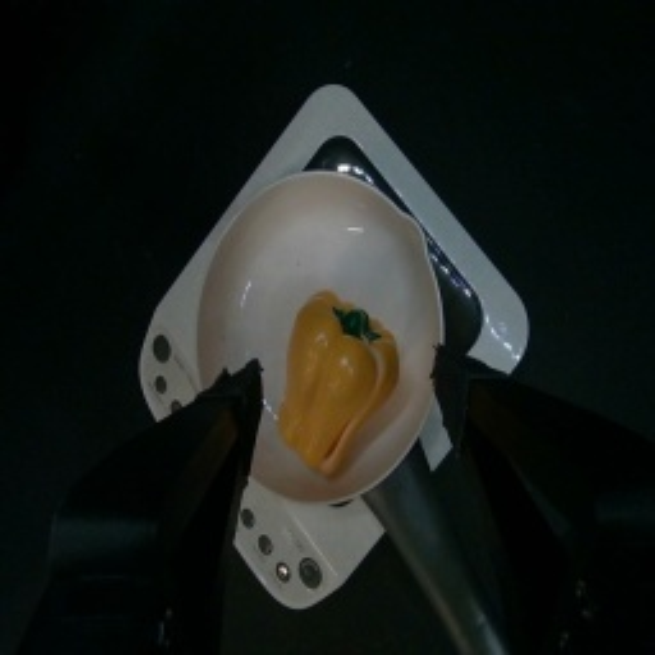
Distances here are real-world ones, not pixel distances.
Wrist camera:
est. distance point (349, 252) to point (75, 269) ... 195 mm
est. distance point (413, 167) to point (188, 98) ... 156 mm
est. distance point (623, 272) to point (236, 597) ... 267 mm
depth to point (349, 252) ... 219 mm
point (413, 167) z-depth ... 225 mm
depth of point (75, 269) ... 275 mm
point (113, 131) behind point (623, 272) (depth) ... 57 mm
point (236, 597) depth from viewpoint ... 248 mm
